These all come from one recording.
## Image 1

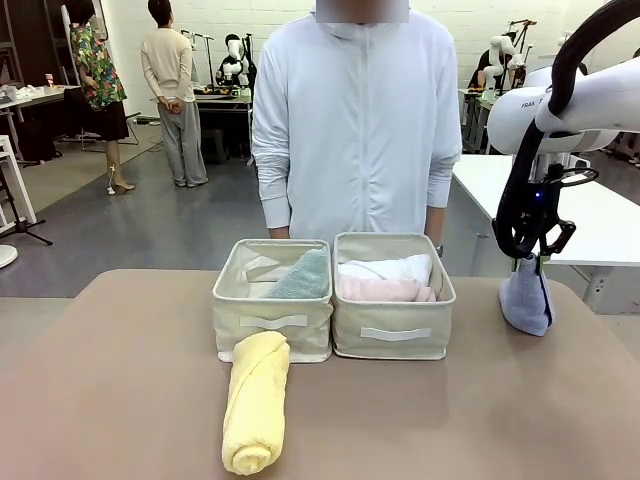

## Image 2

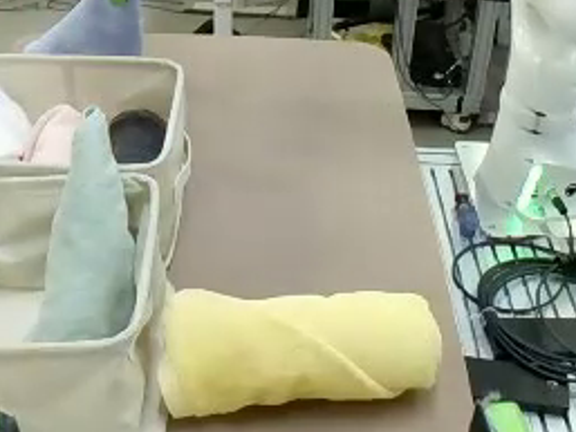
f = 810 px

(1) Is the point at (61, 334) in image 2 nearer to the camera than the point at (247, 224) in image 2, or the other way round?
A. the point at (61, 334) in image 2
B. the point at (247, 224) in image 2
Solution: A
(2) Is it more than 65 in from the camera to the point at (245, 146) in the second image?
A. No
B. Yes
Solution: A
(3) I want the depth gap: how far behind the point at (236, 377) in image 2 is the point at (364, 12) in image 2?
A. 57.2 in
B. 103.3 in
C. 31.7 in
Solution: B
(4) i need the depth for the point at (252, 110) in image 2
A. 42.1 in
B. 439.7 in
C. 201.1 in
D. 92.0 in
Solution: A
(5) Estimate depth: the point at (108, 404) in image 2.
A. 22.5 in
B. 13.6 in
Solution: A
